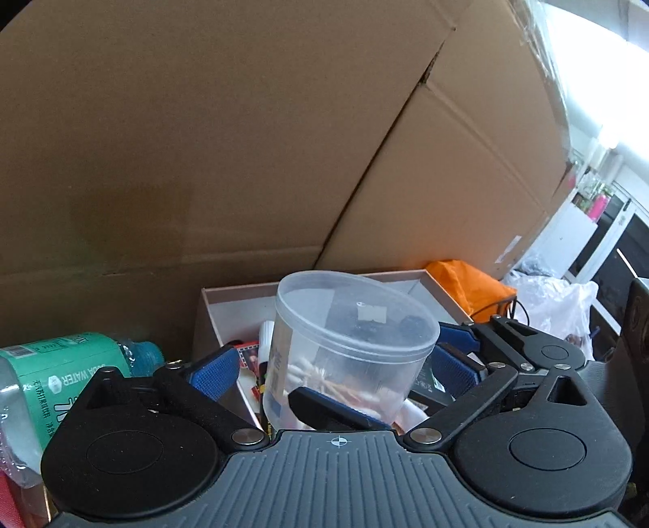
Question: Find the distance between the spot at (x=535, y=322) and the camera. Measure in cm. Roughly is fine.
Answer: Roughly 61 cm from the viewpoint.

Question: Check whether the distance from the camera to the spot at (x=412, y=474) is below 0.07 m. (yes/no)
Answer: yes

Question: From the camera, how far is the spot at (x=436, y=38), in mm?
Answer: I'd estimate 155 mm.

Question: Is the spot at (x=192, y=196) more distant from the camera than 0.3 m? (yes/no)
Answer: no

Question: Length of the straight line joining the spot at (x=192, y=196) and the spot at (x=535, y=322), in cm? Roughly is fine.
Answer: It comes to 74 cm.

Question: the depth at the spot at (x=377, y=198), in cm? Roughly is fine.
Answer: 25 cm.

